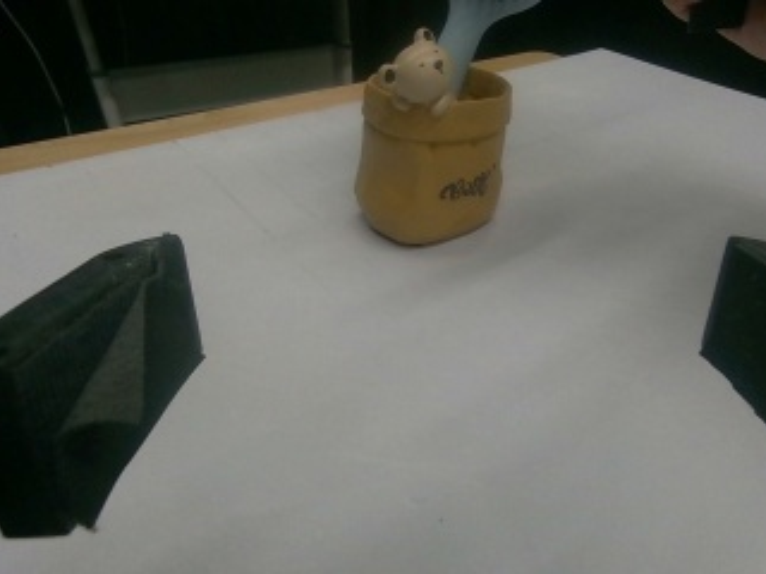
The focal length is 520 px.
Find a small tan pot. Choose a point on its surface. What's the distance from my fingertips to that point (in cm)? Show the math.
Where the fingertips would meet: at (452, 265), depth: about 10.8 cm
Small tan pot: at (429, 168), depth: about 25.9 cm
Forward = object depth - fingertip depth = 25.9 - 10.8 = 15.1 cm
Right of the fingertips: about -0.5 cm
Down from the fingertips: about -5.5 cm
Straight-line distance = sqrt(forward^2 + right^2 + down^2) = sqrt(15.1^2 + (-0.5)^2 + (-5.5)^2) = 16.1 cm
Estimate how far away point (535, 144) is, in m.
0.409
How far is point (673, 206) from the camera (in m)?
0.340
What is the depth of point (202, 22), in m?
1.541
